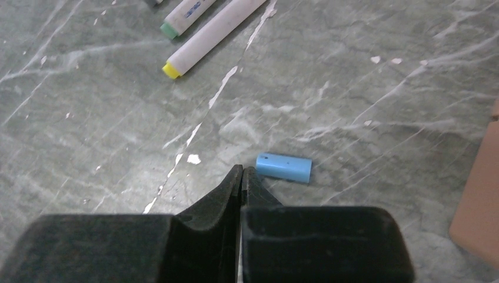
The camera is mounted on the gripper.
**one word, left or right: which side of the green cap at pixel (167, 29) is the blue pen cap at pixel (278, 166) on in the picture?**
right

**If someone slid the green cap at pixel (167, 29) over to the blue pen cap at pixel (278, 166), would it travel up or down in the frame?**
down

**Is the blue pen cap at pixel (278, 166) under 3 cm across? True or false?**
true

